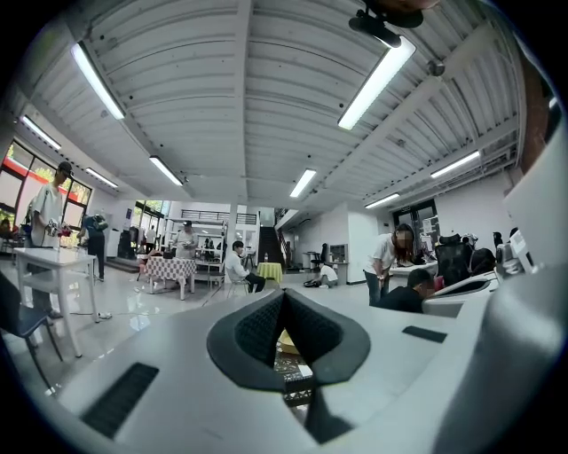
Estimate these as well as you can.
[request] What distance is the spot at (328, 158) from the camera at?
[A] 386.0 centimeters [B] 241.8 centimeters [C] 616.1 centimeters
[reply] [B]
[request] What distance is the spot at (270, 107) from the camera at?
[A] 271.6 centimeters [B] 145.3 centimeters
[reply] [B]
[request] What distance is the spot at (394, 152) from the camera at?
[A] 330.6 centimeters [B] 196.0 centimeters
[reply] [B]
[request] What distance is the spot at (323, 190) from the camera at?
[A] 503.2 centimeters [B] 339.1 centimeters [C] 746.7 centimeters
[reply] [B]
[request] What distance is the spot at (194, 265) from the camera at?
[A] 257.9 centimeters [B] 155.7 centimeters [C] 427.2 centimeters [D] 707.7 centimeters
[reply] [A]
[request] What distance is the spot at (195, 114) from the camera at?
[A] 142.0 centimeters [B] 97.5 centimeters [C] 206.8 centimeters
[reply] [A]
